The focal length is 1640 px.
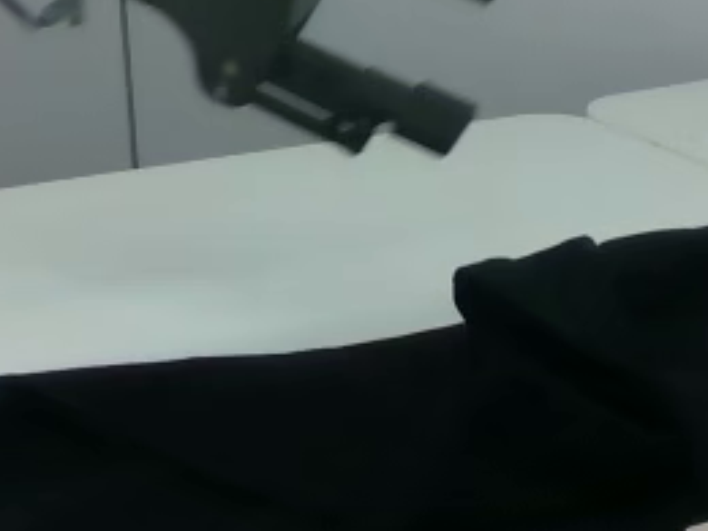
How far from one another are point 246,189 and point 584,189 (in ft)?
0.50

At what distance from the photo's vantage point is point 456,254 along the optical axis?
0.65 meters

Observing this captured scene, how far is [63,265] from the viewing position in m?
0.66

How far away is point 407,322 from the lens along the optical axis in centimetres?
58.5

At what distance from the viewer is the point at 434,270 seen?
637 millimetres

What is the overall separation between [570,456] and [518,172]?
30.5cm

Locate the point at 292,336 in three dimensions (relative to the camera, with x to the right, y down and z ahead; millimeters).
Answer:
(-22, 25, 579)

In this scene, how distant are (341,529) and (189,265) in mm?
239

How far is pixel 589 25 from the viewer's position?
91.0 cm

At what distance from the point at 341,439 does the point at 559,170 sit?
312 mm

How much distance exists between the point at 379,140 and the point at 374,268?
191 millimetres

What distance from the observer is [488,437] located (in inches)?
19.02

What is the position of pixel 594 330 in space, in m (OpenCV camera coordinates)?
(0.080, 0.022, 0.552)

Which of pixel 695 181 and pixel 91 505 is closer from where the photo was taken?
pixel 91 505

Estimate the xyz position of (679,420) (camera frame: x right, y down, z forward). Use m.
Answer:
(0.095, 0.045, 0.488)

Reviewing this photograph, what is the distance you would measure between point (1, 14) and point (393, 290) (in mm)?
303

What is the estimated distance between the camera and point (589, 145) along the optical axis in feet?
2.63

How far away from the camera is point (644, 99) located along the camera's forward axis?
882 mm

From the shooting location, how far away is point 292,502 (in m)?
0.45
